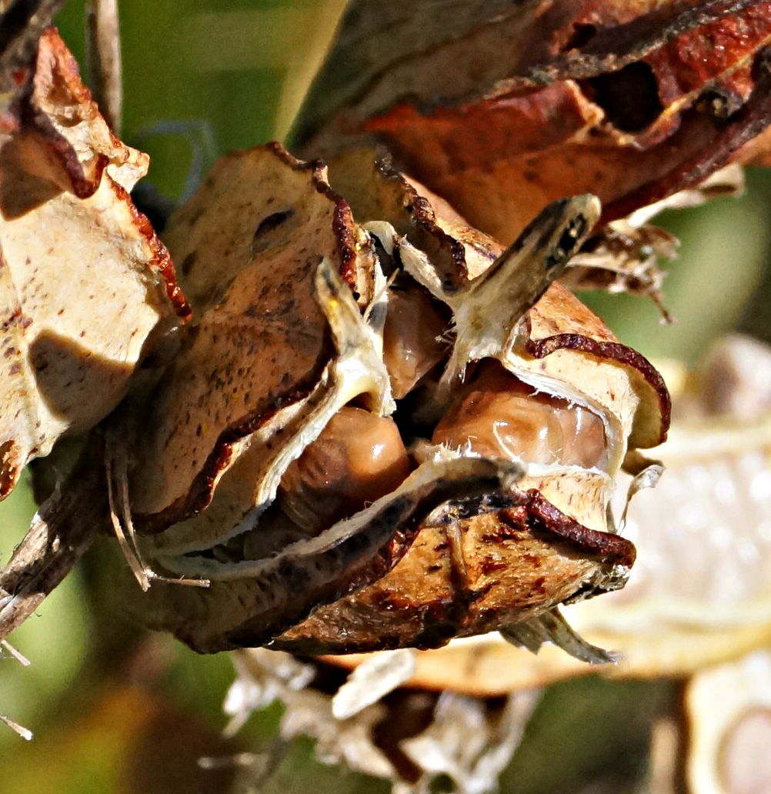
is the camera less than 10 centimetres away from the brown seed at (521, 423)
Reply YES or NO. YES
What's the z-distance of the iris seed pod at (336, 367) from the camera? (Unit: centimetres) 6.3 centimetres or so.
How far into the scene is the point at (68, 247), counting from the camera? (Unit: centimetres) Close to 6.4 centimetres.
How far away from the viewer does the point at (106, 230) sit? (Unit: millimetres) About 64 millimetres.
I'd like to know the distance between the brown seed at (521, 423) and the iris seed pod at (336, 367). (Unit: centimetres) Approximately 0.9 centimetres.
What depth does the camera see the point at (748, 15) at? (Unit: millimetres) 74 millimetres.
